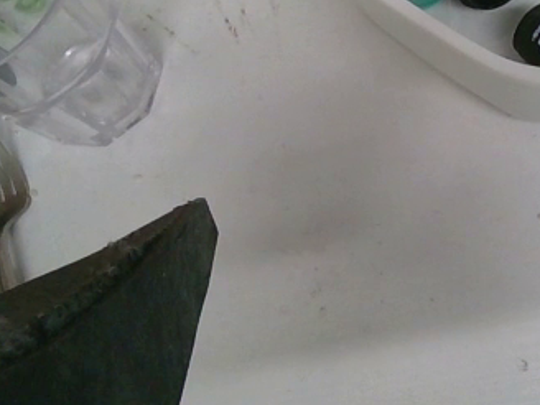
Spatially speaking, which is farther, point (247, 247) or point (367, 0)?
point (247, 247)

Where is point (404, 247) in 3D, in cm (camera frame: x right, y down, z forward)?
(5.5, 1.8, 26.2)

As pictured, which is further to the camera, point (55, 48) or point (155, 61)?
point (155, 61)

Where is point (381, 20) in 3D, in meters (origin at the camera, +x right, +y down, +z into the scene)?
(0.048, -0.079, 0.272)

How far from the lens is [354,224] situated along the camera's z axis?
272 millimetres

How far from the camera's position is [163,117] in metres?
0.321

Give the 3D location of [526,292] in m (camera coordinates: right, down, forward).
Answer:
(0.098, 0.035, 0.241)

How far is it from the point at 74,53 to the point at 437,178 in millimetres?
156

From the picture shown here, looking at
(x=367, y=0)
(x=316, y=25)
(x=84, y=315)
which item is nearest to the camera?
(x=84, y=315)

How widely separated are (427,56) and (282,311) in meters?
0.123

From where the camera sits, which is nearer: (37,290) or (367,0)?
(37,290)

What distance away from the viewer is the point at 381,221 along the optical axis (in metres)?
0.269

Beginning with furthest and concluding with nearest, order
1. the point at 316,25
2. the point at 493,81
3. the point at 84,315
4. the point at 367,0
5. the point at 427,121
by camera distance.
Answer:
1. the point at 316,25
2. the point at 427,121
3. the point at 367,0
4. the point at 493,81
5. the point at 84,315

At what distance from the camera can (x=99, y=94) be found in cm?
29.3

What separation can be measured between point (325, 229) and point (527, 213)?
0.084m

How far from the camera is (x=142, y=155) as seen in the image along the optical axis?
319 millimetres

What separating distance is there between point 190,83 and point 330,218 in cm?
10.3

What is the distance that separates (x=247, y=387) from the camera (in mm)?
268

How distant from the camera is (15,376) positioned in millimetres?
78

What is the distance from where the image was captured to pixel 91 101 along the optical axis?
29.3 centimetres

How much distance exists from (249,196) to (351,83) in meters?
0.069

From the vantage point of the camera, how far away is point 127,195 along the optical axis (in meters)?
0.314

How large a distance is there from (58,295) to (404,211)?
190mm
